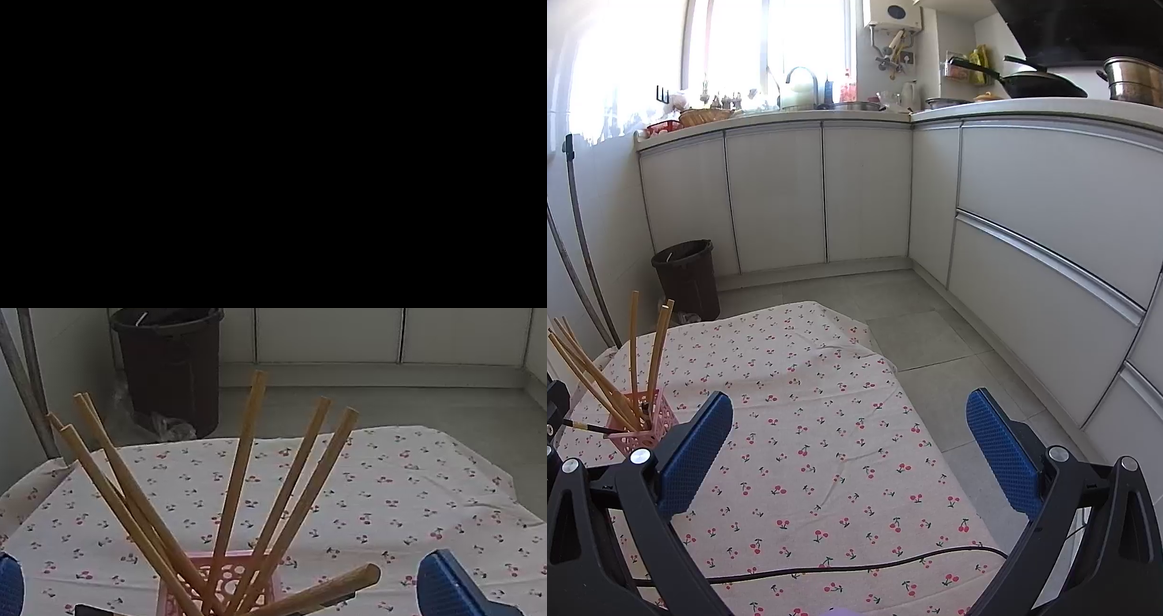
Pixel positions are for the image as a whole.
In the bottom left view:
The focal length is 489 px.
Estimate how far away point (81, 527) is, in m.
0.50
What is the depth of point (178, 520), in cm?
49.3
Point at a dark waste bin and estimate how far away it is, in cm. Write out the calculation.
Location: (169, 365)
Opposite edges: (123, 363), (219, 367)
Size in pixels = √((219 - 123)² + (367 - 363)²) = 96 px
Actual size ≈ 21.8 cm
Depth = focal length × actual size / size in pixels = 489 × 21.8 / 96 = 111.0 cm
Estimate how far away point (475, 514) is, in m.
0.46
